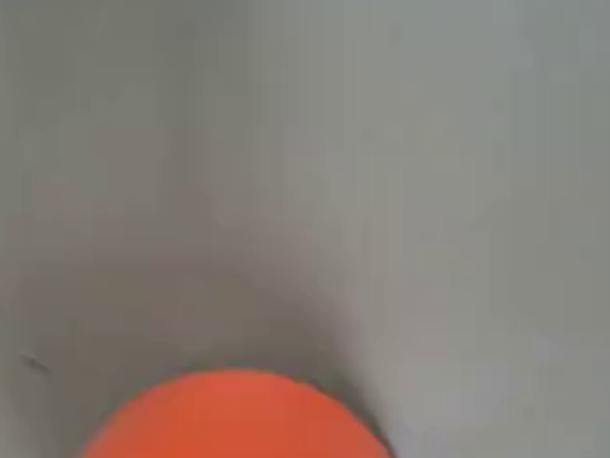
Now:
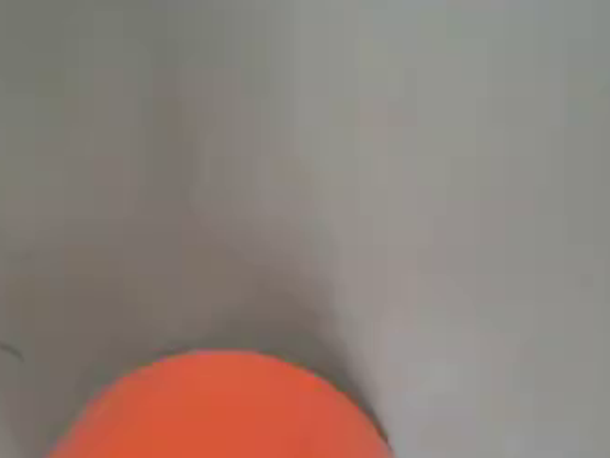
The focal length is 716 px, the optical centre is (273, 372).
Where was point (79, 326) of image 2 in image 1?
[102, 344]
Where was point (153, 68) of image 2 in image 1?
[173, 103]
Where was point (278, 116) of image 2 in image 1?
[290, 147]
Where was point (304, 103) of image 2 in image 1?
[315, 135]
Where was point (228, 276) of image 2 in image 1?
[243, 298]
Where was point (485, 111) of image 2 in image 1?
[488, 141]
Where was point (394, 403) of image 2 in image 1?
[401, 420]
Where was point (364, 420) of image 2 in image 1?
[372, 436]
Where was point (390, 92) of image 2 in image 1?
[397, 124]
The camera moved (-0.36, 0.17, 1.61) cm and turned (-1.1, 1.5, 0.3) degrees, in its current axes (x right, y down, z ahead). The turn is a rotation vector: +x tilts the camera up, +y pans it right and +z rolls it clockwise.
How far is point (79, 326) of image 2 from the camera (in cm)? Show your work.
Match in image 1: (102, 344)
Lens distortion: small
With the camera's turn undone = (102, 344) rotated by (1.1, -1.5, -0.3) degrees = (82, 331)
Parallax in y = 331 - 326 = 5 px, too small to triangulate
Estimated depth ≈ 35.1 cm
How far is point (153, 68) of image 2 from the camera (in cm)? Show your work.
Match in image 1: (173, 103)
Lens distortion: small
With the camera's turn undone = (173, 103) rotated by (1.1, -1.5, -0.3) degrees = (152, 87)
Parallax in y = 87 - 68 = 19 px
Pixels from centre = 87 - 372 = -285 px
Depth = (focal length · move down - pixels from centre · move ahead) / parallax = (716 · 0.17 - (-285) · 1.61) / 19 = (121.72 - (-458.85)) / 19 = 580.57 / 19 = 30.6 cm
